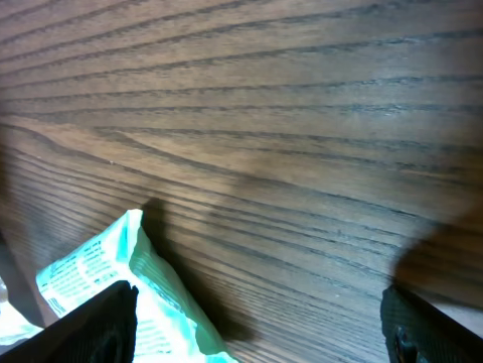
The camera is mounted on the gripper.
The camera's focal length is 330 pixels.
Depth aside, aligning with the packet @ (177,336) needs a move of 3.6 cm left and 3.8 cm down.
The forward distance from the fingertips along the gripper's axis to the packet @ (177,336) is 1.9 cm.
